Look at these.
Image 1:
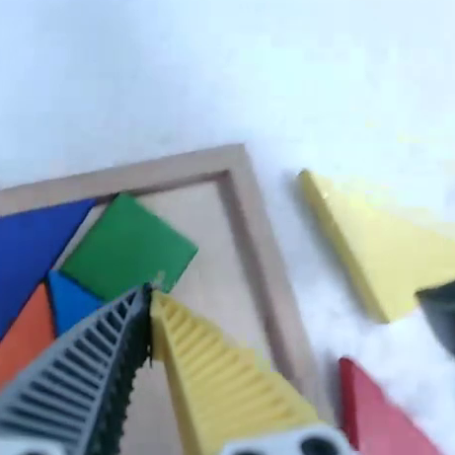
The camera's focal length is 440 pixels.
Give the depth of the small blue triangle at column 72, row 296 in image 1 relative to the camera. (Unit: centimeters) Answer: 15 cm
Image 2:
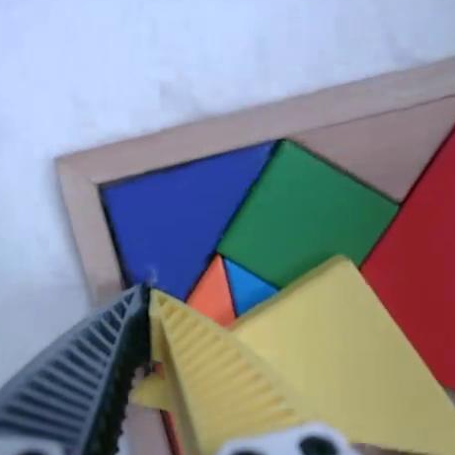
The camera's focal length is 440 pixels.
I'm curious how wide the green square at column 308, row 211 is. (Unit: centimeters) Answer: 3 cm
